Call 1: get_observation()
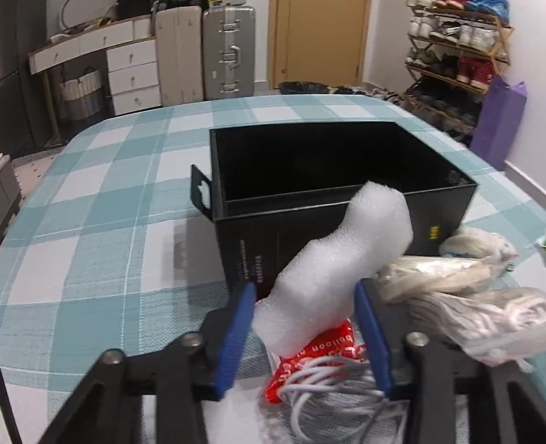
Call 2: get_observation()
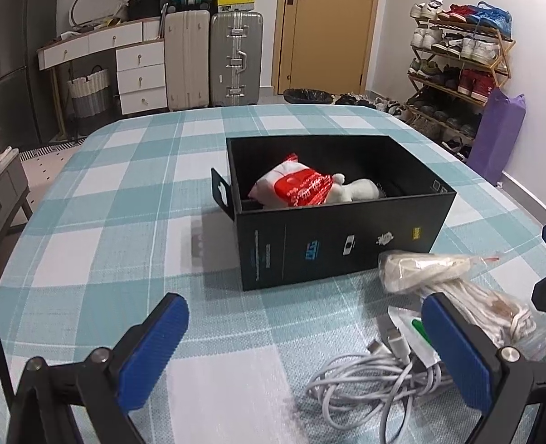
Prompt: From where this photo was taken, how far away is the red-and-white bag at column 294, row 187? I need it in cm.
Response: 22.8 cm

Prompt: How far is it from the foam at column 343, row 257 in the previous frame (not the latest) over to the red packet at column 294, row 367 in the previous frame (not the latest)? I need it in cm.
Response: 5.7 cm

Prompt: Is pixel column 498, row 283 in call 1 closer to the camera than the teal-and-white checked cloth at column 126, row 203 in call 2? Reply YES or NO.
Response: YES

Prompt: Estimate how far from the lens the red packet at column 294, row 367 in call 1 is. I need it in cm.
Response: 11.7 cm

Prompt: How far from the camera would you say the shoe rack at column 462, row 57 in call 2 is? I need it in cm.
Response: 104.3 cm

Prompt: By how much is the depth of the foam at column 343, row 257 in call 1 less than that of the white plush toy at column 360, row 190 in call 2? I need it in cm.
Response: 16.6 cm

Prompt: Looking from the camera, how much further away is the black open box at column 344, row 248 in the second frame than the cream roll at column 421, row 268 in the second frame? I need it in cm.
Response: 3.6 cm

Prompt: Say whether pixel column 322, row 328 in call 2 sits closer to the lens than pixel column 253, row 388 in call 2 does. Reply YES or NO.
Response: NO

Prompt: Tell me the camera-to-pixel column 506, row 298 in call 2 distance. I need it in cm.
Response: 13.6 cm

